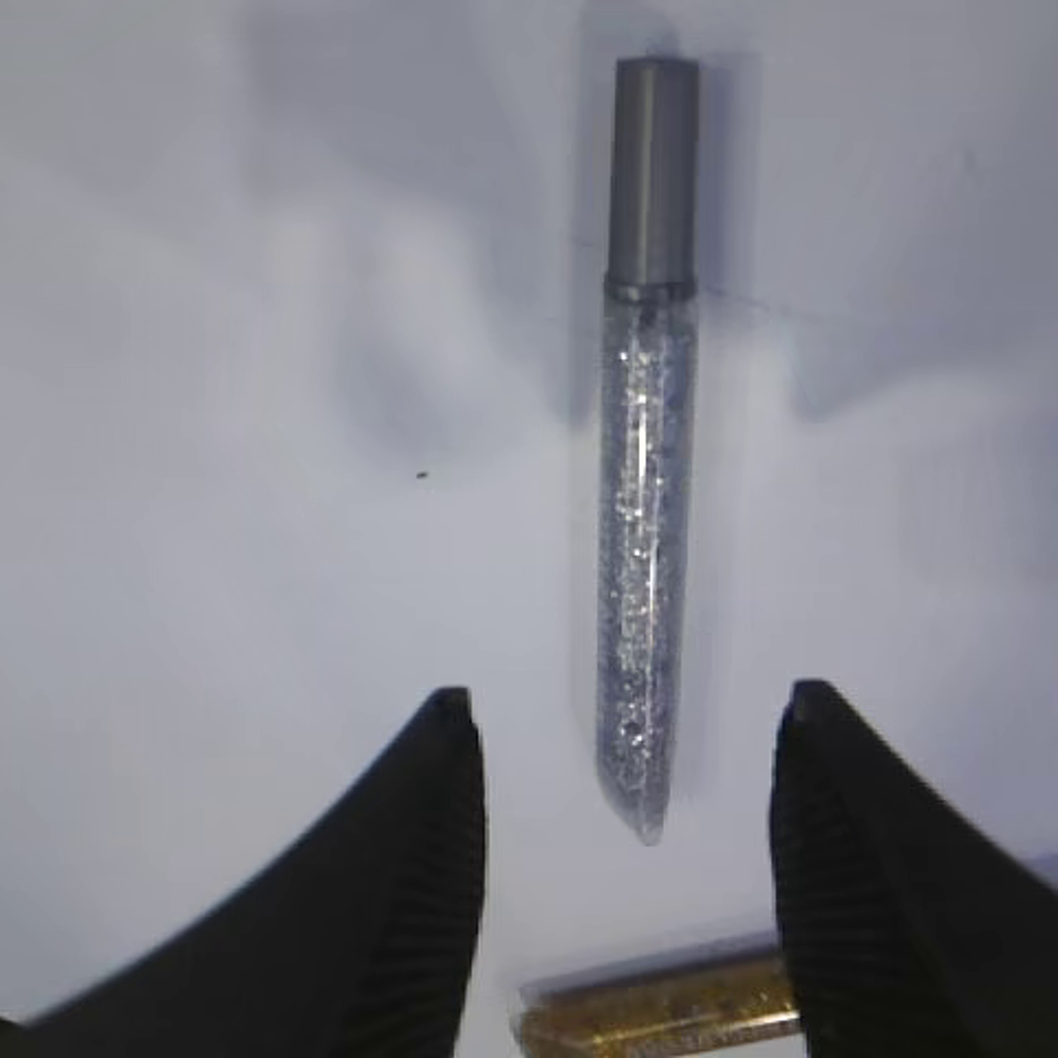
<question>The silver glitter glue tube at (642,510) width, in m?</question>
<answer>0.014 meters.</answer>
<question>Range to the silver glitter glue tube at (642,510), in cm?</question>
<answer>17.1 centimeters.</answer>
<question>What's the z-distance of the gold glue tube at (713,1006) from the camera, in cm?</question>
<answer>21.1 centimeters.</answer>
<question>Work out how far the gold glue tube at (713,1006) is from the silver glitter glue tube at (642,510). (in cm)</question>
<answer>10.6 centimeters.</answer>
